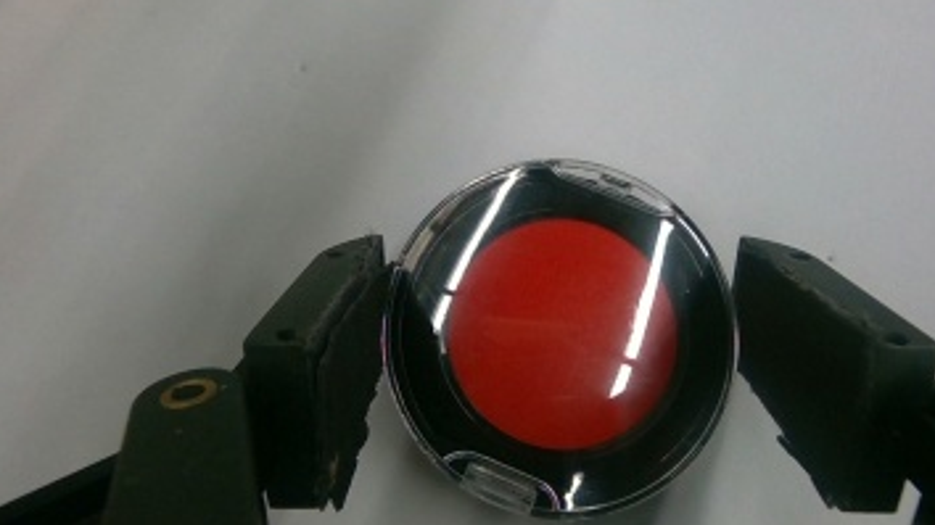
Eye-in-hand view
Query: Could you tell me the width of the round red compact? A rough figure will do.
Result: From the image, the width of the round red compact is estimated at 53 millimeters.
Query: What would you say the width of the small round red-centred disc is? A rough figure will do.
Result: The physical width of the small round red-centred disc comes out to 35 millimeters.
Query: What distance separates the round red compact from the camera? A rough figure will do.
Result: The camera is separated from the round red compact by 88 millimeters.
